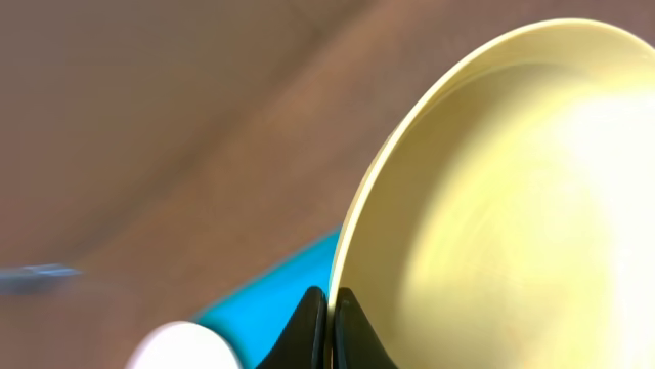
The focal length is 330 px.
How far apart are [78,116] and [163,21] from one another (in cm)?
17.0

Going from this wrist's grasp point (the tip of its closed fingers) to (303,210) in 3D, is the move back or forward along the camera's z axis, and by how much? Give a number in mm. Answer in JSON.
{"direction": "forward", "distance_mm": 298}

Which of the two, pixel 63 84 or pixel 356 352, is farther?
pixel 63 84

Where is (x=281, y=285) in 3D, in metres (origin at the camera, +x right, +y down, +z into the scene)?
(-0.054, 0.113, 0.375)

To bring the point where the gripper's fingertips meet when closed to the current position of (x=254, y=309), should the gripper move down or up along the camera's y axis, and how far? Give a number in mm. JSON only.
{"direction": "down", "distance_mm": 111}

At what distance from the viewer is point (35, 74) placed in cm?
35.1

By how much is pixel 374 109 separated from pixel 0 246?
669 millimetres

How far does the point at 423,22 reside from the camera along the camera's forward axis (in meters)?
0.370

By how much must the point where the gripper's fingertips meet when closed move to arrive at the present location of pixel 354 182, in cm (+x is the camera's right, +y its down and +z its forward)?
(2.8, -3.7, 26.8)

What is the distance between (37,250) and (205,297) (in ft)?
1.331

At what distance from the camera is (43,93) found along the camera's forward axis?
37.1 cm

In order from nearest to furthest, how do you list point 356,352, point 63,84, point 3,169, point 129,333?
point 356,352
point 63,84
point 3,169
point 129,333

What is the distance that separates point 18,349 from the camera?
0.733 metres

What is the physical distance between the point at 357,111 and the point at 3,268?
2.370ft

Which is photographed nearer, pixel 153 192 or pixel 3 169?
pixel 3 169

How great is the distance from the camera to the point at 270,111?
1.569 feet

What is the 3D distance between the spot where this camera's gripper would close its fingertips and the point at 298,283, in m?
0.282

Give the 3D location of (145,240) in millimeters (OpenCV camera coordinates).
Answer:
(-319, 95, 574)

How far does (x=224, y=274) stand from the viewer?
1.441 feet

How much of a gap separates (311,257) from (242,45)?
0.271 metres

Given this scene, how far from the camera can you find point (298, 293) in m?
0.362

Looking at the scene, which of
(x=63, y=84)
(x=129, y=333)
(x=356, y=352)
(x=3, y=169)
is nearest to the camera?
(x=356, y=352)

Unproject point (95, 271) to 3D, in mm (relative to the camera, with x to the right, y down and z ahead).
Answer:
(-463, 169, 652)

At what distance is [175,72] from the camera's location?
406 mm

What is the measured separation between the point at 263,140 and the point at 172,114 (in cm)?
12.9

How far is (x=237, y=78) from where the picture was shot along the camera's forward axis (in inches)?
17.57

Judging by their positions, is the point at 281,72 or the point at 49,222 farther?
the point at 49,222
